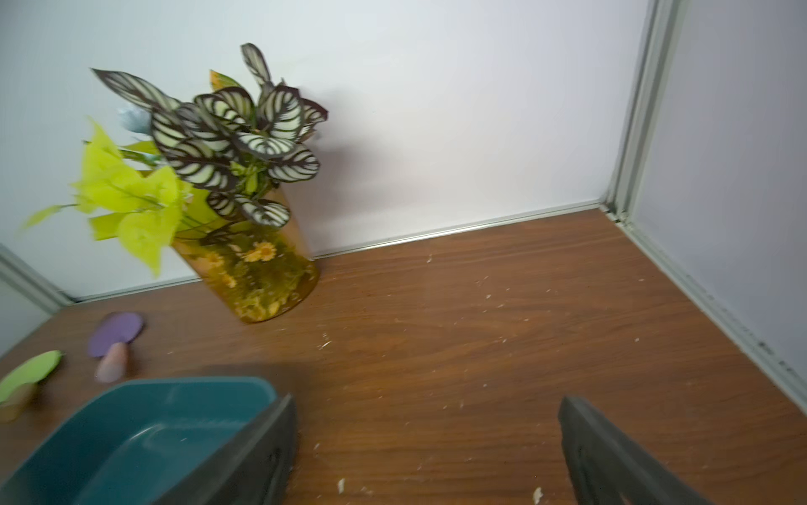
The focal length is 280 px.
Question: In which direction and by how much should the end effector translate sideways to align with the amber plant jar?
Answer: left: 23 cm

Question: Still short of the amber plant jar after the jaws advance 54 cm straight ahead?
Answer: no

